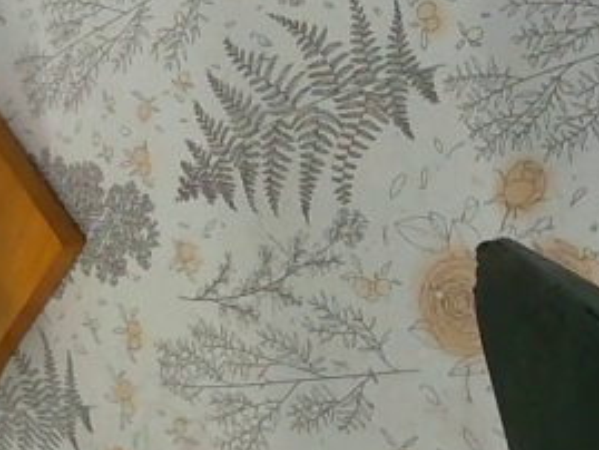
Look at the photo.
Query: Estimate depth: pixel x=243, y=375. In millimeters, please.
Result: approximately 448 millimeters
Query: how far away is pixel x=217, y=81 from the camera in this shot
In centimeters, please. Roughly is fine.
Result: approximately 44 centimeters
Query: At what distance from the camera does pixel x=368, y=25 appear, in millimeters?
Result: approximately 390 millimeters
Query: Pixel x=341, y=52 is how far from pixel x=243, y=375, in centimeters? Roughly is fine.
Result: approximately 17 centimeters
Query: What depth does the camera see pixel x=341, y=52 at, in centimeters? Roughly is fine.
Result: approximately 40 centimeters
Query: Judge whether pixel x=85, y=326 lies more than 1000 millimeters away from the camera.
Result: no
